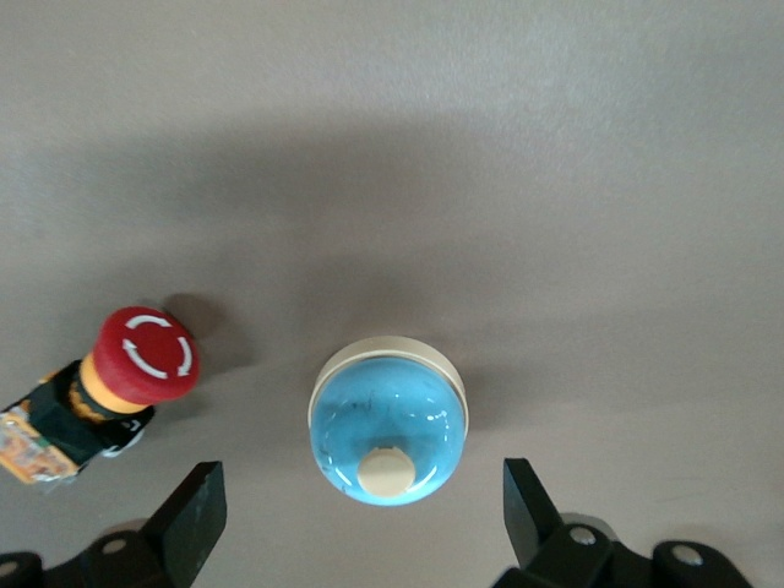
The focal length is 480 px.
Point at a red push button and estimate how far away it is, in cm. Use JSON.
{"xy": [145, 358], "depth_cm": 16.5}
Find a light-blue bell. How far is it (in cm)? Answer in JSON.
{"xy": [387, 415], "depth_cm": 16.2}
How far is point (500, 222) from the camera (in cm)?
17.4
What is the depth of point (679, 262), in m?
0.18
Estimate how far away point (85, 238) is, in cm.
18.0
